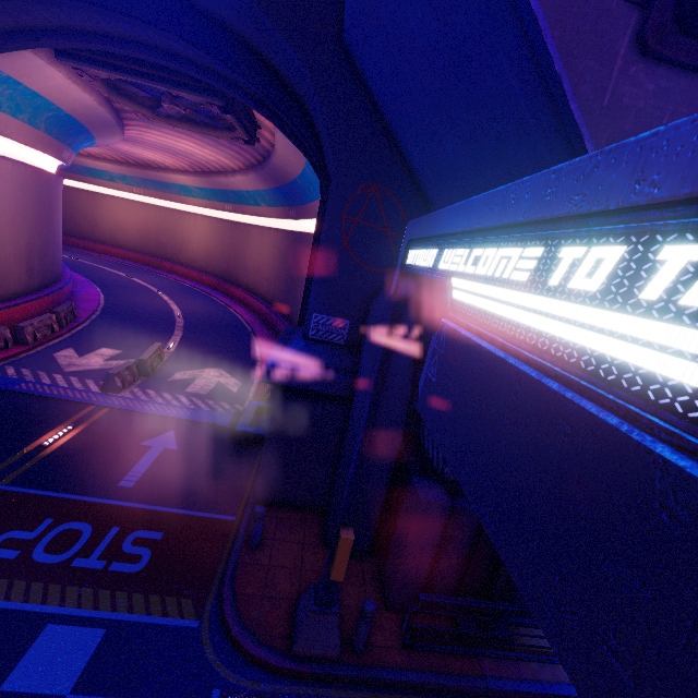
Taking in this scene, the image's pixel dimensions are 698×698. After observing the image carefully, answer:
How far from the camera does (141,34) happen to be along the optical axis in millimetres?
10047

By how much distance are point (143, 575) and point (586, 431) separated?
8655 mm

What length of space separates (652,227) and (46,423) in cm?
1435

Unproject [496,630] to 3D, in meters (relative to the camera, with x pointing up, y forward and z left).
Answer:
(-5.69, 7.04, -2.98)

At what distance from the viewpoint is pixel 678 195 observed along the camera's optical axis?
100cm

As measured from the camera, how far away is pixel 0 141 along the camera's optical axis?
1515 centimetres

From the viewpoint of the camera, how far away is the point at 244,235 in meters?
35.0

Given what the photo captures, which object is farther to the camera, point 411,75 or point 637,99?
point 411,75

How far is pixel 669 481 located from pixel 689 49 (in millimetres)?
3579

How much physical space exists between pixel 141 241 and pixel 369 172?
1870 inches

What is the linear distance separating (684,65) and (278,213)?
2813 centimetres

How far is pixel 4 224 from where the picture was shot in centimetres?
1572

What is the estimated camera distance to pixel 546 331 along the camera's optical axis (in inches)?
60.2

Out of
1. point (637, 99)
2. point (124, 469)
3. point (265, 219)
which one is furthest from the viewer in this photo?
point (265, 219)

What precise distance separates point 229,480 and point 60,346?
1250 cm

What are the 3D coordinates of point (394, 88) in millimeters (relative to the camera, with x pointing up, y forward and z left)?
(4484, 6016, -780)

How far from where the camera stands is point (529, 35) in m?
2.92

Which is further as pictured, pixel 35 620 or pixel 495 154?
pixel 35 620

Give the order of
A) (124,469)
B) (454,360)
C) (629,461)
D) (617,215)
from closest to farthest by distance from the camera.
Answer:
(629,461) → (617,215) → (454,360) → (124,469)

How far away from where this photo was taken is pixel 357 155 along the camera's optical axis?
752 cm

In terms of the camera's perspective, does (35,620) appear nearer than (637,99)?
No

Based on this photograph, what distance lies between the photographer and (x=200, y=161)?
31000 mm

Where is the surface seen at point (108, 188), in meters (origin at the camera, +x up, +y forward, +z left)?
(20.48, 44.44, 30.62)
